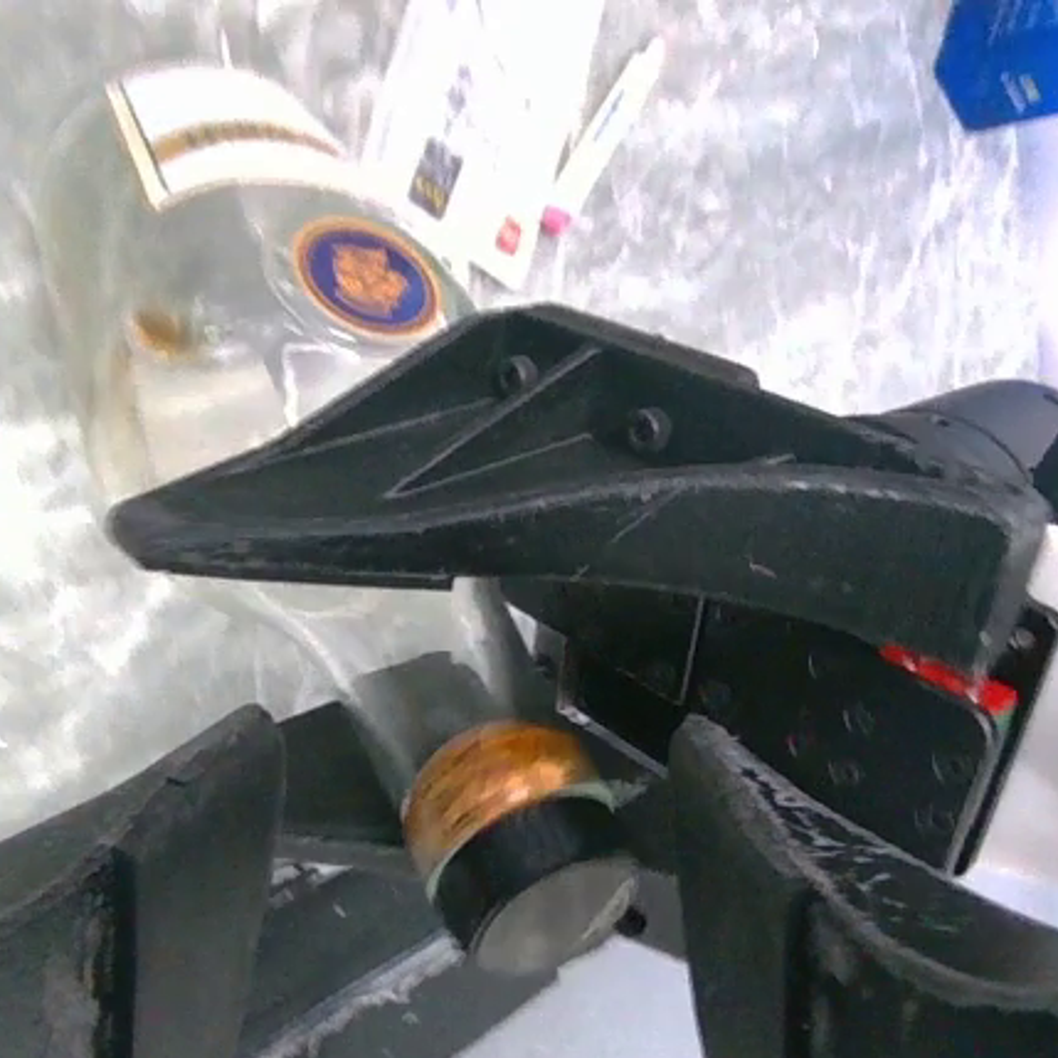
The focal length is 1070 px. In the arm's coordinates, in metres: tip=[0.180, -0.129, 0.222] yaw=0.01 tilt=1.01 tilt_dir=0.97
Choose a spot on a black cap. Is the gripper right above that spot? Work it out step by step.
Black cap: pixel (538, 881)
Where the gripper would land: (474, 723)
Offset right in the picture ≈ -0.002 m
Offset up in the picture ≈ -0.018 m
Picture right, in the arm's axes = (cos(yaw), sin(yaw)) = (cos(0.01), sin(0.01)) = (1.000, 0.010)
Picture up, in the arm's axes = (-sin(yaw), cos(yaw)) = (-0.010, 1.000)
Move = offset right × picture right + offset up × picture up = -0.002 × (1.000, 0.010) + (-0.018) × (-0.010, 1.000) = (-0.002, -0.018) m
Target = tip + move = (0.180, -0.129) + (-0.002, -0.018) = (0.178, -0.147) m
Length of the move = √((-0.002)² + (-0.018)²) = 0.018 m
Lined up (within 0.02 m)? 0.018 < 0.02, so yes
